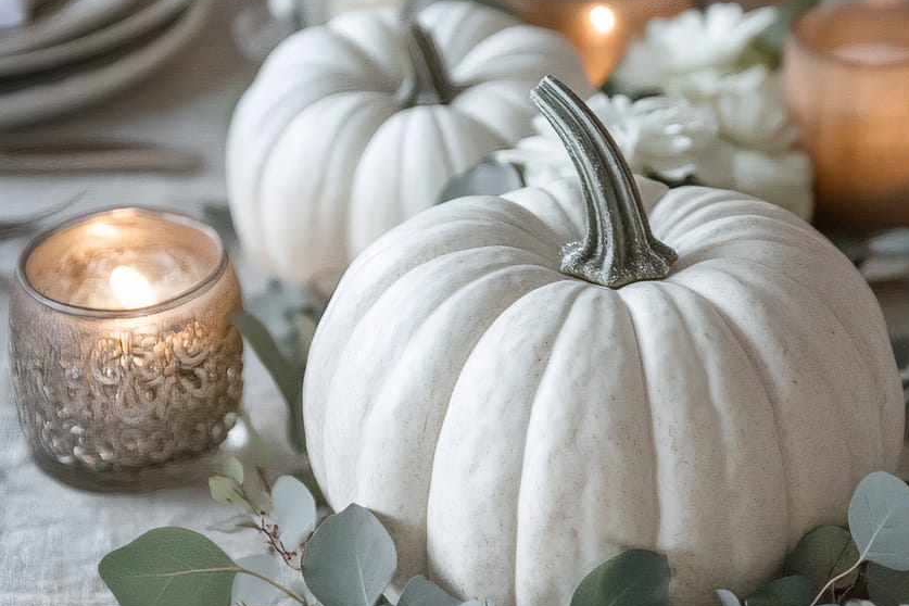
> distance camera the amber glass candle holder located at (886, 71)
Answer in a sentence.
It's roughly 1047 millimeters from the lens.
